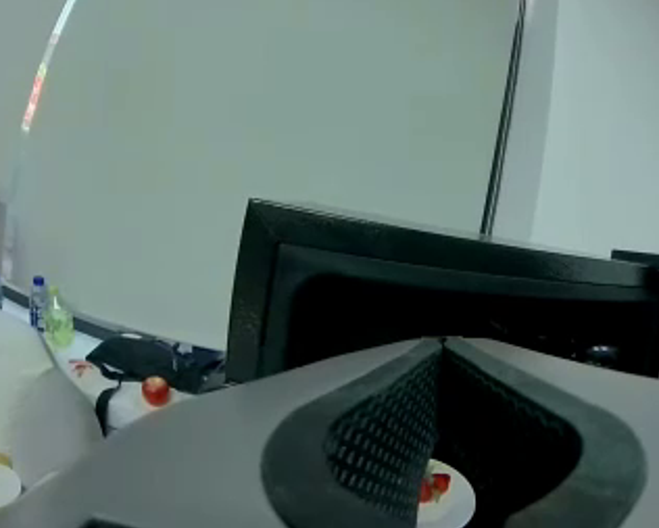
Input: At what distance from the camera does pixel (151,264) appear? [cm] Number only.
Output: 99.8
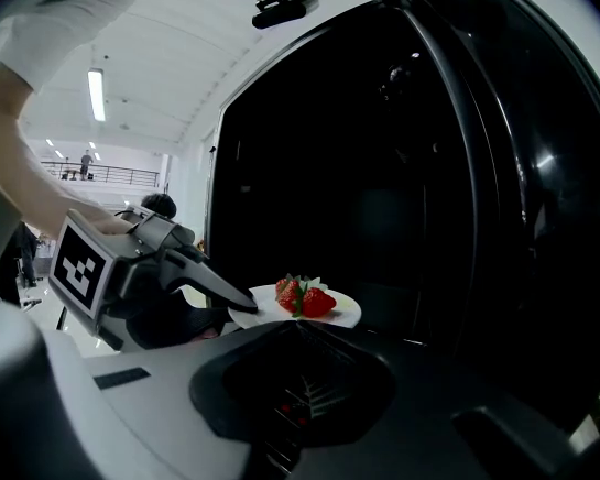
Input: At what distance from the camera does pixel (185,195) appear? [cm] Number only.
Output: 261.4
